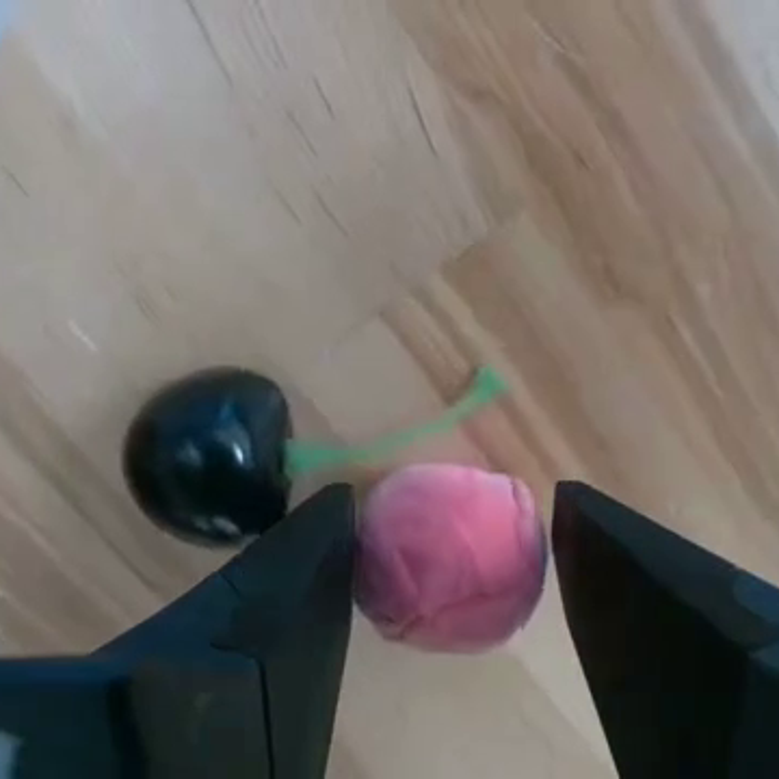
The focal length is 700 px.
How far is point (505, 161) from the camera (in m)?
0.100
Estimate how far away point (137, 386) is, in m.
0.112
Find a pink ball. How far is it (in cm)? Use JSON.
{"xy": [453, 533], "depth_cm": 9.6}
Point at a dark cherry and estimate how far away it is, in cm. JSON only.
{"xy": [213, 429], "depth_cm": 9.7}
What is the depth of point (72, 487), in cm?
11.7
